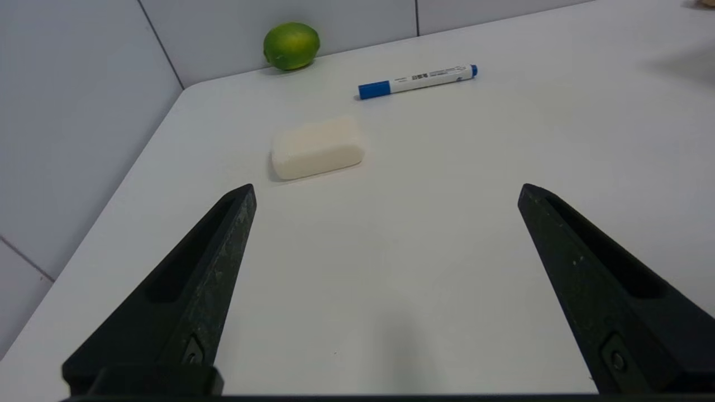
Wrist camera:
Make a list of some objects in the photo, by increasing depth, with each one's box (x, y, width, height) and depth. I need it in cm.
1. white soap bar: [271, 116, 94, 64], 32.6 cm
2. blue whiteboard marker: [359, 64, 119, 35], 42.7 cm
3. green lime: [264, 22, 56, 48], 52.7 cm

